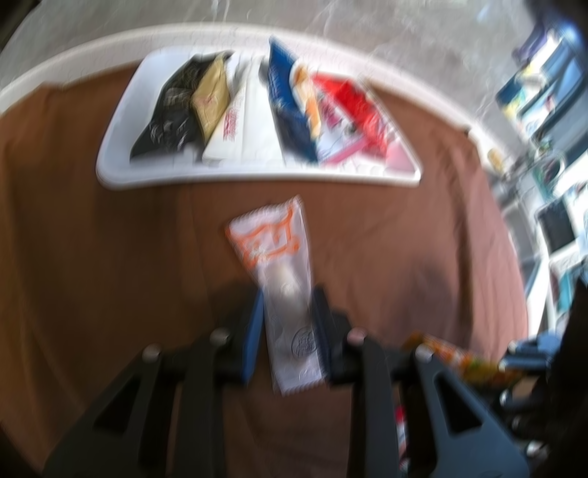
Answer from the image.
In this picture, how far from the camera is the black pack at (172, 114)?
about 125 mm
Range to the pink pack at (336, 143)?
about 179 mm
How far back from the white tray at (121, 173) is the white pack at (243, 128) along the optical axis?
about 44 mm
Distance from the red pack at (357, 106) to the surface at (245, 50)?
about 156 mm
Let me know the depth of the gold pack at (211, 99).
about 134 mm
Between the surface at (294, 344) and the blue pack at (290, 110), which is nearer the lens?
the surface at (294, 344)
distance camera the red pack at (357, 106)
about 181 mm
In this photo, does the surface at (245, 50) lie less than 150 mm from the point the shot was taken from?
no
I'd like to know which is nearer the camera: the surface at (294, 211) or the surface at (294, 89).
the surface at (294, 211)
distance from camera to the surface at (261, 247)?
about 127 mm
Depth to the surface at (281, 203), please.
about 162 mm
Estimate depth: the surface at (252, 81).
about 149 mm
